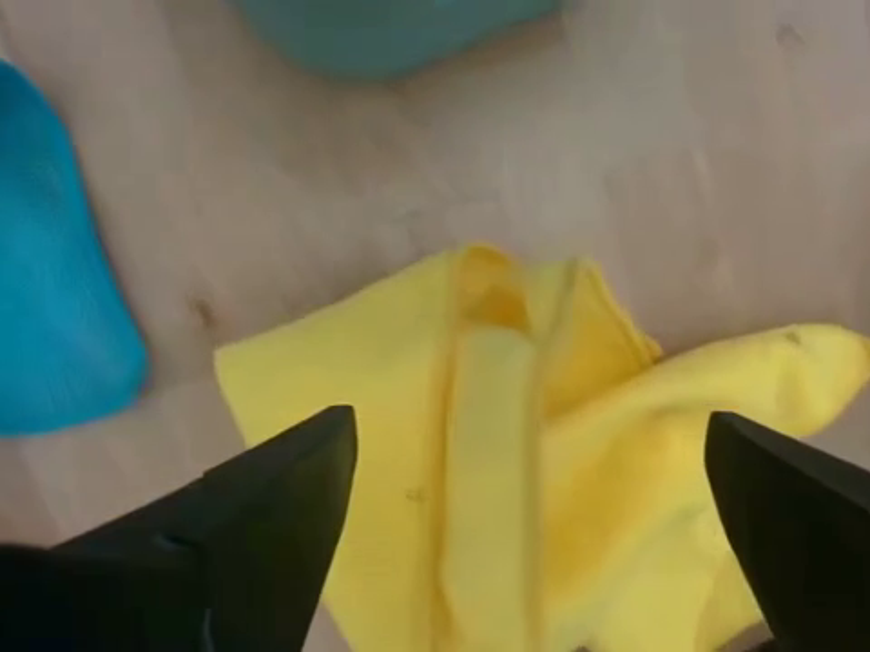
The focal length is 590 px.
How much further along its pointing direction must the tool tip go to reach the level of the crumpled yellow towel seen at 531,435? Around 91 millimetres.
